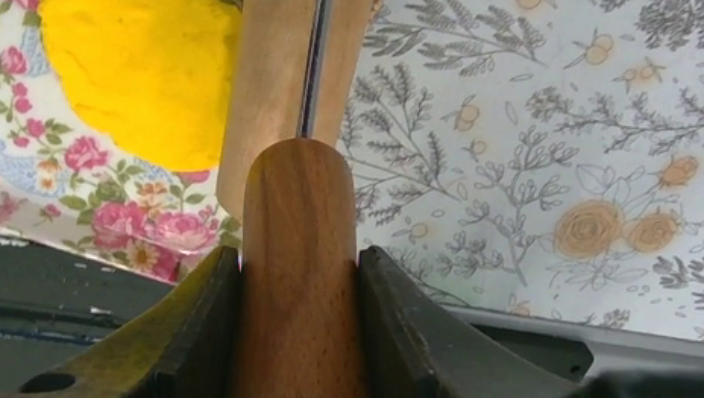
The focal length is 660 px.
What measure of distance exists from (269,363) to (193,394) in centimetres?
3.6

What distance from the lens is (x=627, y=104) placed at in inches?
13.29

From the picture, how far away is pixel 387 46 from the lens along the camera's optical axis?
29.9cm

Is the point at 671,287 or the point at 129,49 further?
the point at 671,287

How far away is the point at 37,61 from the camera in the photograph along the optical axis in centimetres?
26.9

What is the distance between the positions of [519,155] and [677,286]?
0.15 meters

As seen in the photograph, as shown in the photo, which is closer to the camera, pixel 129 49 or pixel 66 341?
pixel 129 49

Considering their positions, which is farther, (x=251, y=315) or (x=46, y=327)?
(x=46, y=327)

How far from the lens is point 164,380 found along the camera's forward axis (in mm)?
74

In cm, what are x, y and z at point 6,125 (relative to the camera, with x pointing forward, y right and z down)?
(28.2, -15.6, -3.3)

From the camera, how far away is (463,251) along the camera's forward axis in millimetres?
369

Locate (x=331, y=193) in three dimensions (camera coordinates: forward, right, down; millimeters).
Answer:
(139, -5, -1)

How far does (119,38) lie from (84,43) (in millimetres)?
14

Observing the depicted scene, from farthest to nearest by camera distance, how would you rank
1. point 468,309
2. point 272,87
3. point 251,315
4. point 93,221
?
point 468,309
point 93,221
point 272,87
point 251,315

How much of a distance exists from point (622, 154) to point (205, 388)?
32.0cm

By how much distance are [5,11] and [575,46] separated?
0.26 m

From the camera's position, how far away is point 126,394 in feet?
0.21

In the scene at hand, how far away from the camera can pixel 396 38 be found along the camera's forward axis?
0.30m

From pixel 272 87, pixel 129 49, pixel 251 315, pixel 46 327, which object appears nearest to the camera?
pixel 251 315

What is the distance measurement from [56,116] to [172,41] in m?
0.07

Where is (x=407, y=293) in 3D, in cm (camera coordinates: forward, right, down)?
(11.2, 0.9, 1.6)

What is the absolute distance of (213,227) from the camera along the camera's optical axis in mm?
329

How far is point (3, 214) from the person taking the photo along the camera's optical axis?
299 millimetres
